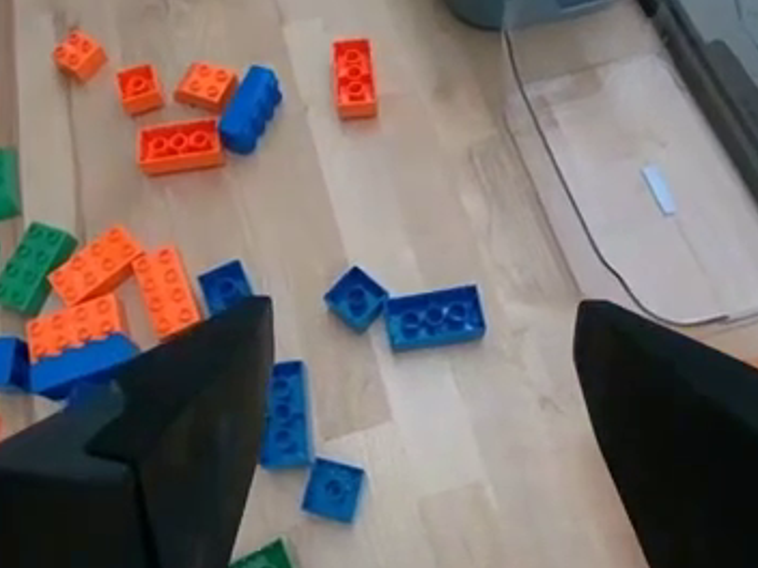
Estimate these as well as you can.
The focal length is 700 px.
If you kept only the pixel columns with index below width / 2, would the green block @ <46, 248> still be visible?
yes
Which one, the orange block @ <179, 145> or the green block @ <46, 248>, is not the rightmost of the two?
the green block
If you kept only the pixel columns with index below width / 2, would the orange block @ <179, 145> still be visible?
yes
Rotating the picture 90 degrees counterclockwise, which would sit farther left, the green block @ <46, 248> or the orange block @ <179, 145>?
the orange block
